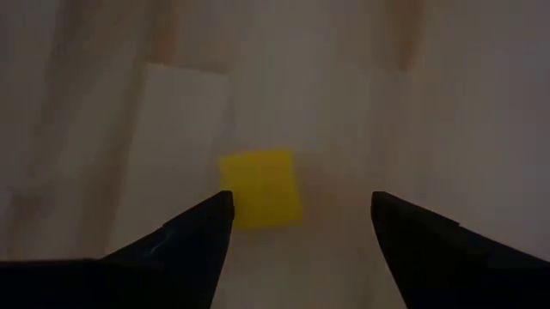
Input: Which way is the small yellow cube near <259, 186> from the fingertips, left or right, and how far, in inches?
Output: 0.7 to the left
